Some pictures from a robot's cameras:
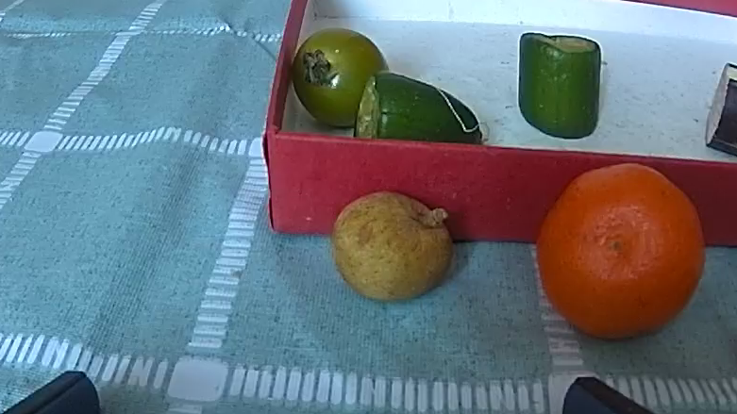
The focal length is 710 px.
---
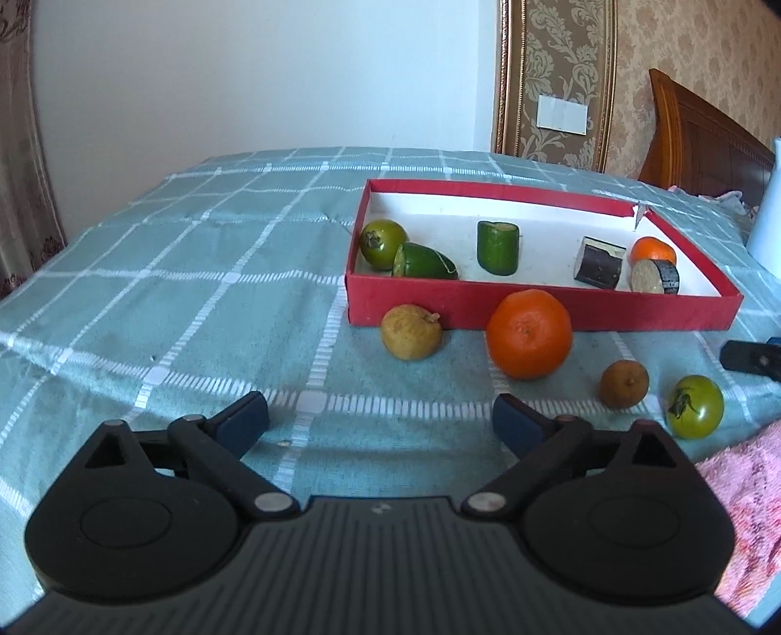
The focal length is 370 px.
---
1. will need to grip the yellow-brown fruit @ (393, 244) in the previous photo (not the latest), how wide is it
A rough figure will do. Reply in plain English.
Side to side, the width of the yellow-brown fruit @ (393, 244) in the previous photo (not the latest) is about 0.03 metres.
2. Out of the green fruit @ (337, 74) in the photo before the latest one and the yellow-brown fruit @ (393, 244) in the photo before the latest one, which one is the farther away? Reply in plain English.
Comparing how far the green fruit @ (337, 74) in the photo before the latest one and the yellow-brown fruit @ (393, 244) in the photo before the latest one are from the camera, the farther is the green fruit.
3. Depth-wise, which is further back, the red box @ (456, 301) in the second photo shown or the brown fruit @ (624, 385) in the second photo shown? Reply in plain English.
Between the red box @ (456, 301) in the second photo shown and the brown fruit @ (624, 385) in the second photo shown, the one lying at greater depth is the red box.
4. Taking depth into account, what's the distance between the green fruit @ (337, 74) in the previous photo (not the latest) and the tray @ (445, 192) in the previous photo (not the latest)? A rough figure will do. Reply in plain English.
The vector from the green fruit @ (337, 74) in the previous photo (not the latest) to the tray @ (445, 192) in the previous photo (not the latest) has a length of 0.07 metres.
